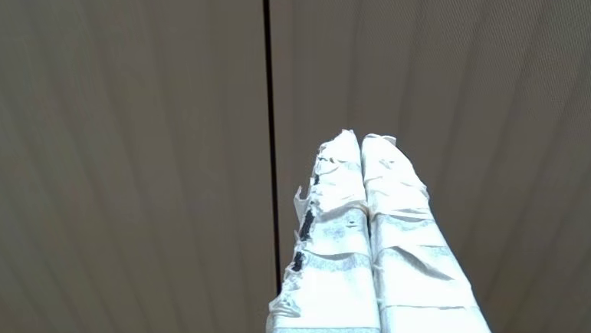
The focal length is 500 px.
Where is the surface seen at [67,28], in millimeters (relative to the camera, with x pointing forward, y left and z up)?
(366, 163, 98)

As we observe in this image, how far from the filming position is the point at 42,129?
16.79 inches

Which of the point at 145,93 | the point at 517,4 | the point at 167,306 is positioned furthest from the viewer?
the point at 167,306

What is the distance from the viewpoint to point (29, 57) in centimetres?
38.3

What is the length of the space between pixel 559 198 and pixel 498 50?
0.181 meters

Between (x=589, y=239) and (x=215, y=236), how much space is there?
384 mm

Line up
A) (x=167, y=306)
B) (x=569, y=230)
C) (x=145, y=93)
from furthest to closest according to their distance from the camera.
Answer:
(x=167, y=306) > (x=569, y=230) > (x=145, y=93)

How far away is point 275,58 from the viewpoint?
0.375 m

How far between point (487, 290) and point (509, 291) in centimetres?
2.6

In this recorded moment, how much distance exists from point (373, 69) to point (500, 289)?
0.330 m

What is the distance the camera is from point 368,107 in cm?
40.1

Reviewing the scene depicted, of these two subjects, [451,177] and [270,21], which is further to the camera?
[451,177]

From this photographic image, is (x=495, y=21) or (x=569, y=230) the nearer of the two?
(x=495, y=21)

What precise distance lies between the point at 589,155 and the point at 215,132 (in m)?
0.325

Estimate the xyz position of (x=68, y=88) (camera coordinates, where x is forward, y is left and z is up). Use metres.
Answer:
(0.399, 0.177, 0.061)

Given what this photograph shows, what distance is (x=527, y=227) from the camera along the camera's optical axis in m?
0.488

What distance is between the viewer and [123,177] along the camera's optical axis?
459 mm

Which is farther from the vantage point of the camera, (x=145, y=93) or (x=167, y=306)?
(x=167, y=306)

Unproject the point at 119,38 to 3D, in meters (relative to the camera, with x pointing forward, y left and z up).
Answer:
(0.370, 0.127, 0.092)

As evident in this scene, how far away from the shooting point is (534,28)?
352 mm

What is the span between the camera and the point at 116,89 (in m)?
0.398

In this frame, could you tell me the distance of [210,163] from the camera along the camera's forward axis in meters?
0.444

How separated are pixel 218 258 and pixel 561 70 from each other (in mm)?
368
